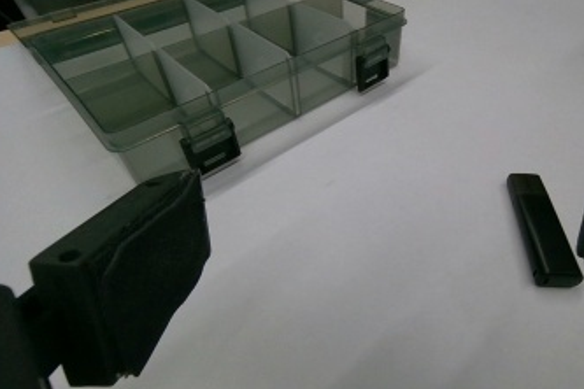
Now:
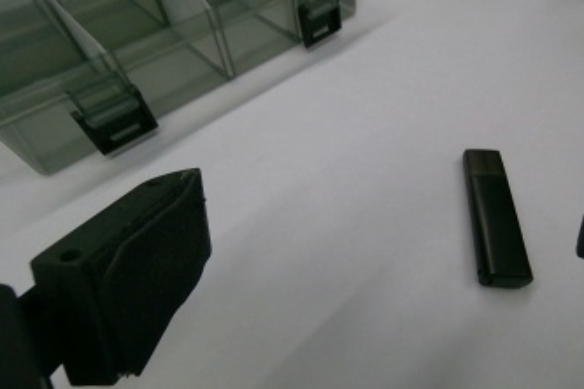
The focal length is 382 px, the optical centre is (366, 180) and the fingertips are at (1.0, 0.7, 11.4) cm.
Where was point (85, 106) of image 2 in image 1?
[192, 134]
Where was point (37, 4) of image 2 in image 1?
[131, 57]
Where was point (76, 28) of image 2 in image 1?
[180, 72]
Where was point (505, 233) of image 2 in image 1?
[553, 240]
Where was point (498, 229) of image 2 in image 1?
[546, 237]
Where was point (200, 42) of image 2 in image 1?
[274, 87]
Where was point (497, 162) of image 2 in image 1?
[538, 183]
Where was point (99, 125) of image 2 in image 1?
[199, 151]
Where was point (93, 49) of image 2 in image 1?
[200, 89]
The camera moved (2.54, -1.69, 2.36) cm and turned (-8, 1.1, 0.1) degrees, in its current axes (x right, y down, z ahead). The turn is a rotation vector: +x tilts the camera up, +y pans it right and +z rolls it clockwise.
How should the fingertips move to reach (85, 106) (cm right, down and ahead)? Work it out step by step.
In image 1: (192, 134)
Lens distortion: small
Corrected for the turn = (192, 134) rotated by (8, -1.1, -0.1) degrees = (178, 78)
Disparity in x = 178 - 85 = 93 px
Pixels from centre = 178 - 366 = -188 px
Depth = (focal length * move right - pixels from centre * move ahead) / disparity = (382 * 2.54 - (-188) * 2.36) / 93 = (970.28 - (-443.68)) / 93 = 1413.96 / 93 = 15.2 cm
Right of the camera = (x - centre x) * depth / focal length = (85 - 366) * 15.2 / 382 = -11.2 cm
Down from the camera = (y - centre y) * depth / focal length = (106 - 180) * 15.2 / 382 = -2.9 cm
Offset = (right, down, depth) - fingertips = (-11.2, -2.9, 15.2) - (1.0, 0.7, 11.4) = (-12.2, -3.6, 3.8) cm
Would the fingertips close on that exact spot? no
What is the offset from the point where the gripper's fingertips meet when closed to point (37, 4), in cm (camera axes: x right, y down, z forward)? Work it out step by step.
In image 1: (131, 57)
Lens distortion: small
Corrected for the turn = (131, 57) rotated by (8, -1.1, -0.1) degrees = (106, -7)
Disparity in x = 106 - 37 = 69 px
Pixels from centre = 106 - 366 = -260 px
Depth = (focal length * move right - pixels from centre * move ahead) / disparity = (382 * 2.54 - (-260) * 2.36) / 69 = (970.28 - (-613.6)) / 69 = 1583.88 / 69 = 23.0 cm
Right of the camera: about -20.0 cm
Down from the camera: about -10.7 cm
Offset = (right, down, depth) - fingertips = (-20.0, -10.7, 23.0) - (1.0, 0.7, 11.4) = (-21.0, -11.4, 11.6) cm
Would the fingertips close on that exact spot? no
